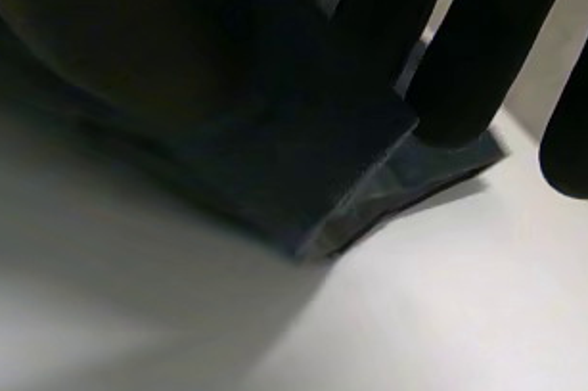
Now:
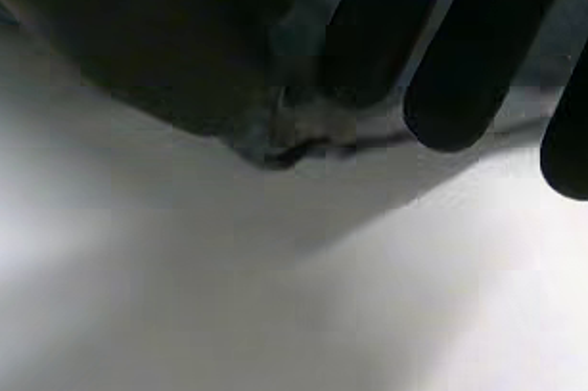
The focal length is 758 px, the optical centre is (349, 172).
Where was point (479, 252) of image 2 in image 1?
out of view
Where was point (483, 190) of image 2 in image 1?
out of view
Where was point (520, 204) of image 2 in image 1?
out of view
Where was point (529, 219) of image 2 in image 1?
out of view
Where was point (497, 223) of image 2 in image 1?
out of view
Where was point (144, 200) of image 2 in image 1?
out of view
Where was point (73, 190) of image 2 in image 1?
out of view
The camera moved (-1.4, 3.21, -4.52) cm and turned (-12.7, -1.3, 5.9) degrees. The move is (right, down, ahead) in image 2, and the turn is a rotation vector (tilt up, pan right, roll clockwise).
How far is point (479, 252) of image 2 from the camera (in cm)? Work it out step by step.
Match in image 1: out of view, so can't triangulate
Depth ≈ 27.7 cm
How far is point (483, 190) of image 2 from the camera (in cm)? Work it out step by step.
Match in image 1: out of view, so can't triangulate
Depth ≈ 30.6 cm
